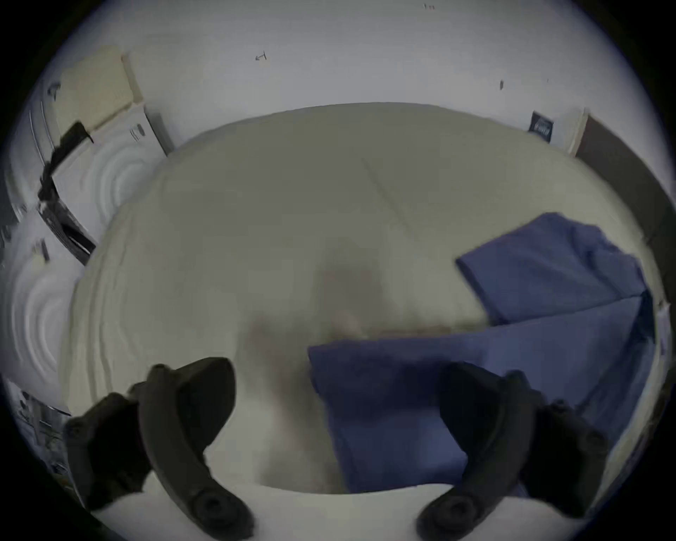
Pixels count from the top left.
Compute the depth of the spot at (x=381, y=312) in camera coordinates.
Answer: 12.3 centimeters
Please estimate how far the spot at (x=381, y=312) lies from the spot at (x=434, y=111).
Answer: 61.1 centimeters
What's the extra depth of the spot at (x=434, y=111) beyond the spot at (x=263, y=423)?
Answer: 31.1 centimeters
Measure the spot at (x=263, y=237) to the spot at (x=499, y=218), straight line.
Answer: 23.2 centimeters
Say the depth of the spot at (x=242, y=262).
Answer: 15.9 centimeters
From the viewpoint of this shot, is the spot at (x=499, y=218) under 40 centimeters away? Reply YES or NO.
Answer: YES
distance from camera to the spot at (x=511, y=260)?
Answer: 12.9 centimeters
